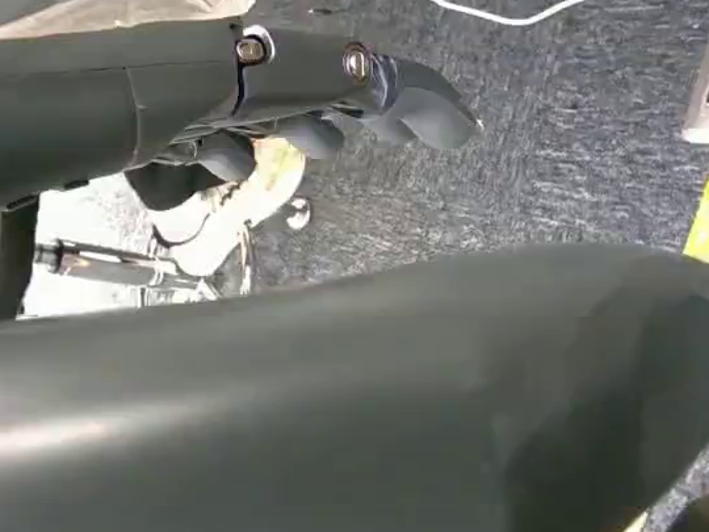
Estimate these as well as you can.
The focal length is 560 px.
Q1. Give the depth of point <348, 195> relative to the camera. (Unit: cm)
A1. 77.3 cm

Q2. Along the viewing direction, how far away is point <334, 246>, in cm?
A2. 77.3 cm

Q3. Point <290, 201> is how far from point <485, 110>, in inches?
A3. 12.5 in

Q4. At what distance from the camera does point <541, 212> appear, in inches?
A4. 23.5 in

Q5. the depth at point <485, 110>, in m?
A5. 0.661 m

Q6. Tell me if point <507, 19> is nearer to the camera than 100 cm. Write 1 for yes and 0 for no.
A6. 1

